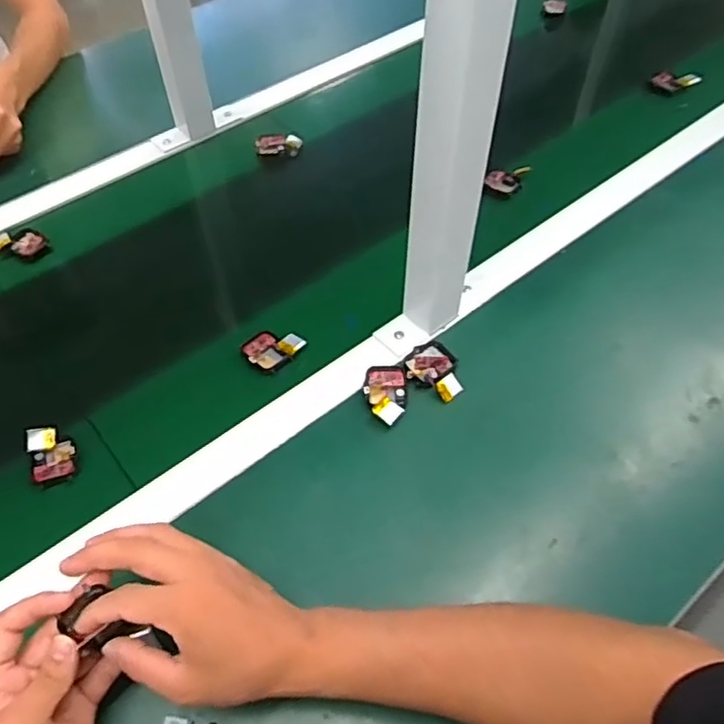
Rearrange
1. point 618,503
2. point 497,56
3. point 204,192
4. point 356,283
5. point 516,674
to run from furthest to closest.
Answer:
point 204,192 → point 356,283 → point 618,503 → point 497,56 → point 516,674

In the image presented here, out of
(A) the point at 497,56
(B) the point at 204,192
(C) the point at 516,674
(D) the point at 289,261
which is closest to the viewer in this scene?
(C) the point at 516,674

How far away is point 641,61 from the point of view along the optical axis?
148.4cm

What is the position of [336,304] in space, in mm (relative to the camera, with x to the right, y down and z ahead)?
(-24, -54, 582)

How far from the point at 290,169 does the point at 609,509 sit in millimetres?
619

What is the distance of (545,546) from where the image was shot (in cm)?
47.2

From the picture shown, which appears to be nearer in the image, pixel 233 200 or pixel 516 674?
pixel 516 674

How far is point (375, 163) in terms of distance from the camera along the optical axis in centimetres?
84.5

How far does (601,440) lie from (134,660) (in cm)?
39.1

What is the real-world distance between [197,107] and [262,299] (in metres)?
0.331

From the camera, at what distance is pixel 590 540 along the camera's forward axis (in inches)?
18.85

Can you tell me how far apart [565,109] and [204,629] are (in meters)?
1.308

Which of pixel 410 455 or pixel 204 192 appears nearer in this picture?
pixel 410 455

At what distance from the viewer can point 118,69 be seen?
95.1 cm

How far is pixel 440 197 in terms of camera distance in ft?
1.581

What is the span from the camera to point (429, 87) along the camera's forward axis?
425 mm

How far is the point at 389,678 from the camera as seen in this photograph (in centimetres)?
36.3

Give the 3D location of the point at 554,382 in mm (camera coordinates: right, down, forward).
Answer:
(173, 18, 560)

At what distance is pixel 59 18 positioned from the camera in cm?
89.5

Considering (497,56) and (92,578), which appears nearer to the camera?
(92,578)

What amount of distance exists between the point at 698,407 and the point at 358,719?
1.244 feet

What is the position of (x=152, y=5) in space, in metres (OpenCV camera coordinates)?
(-0.226, -0.385, 0.671)

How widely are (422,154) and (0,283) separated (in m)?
0.472
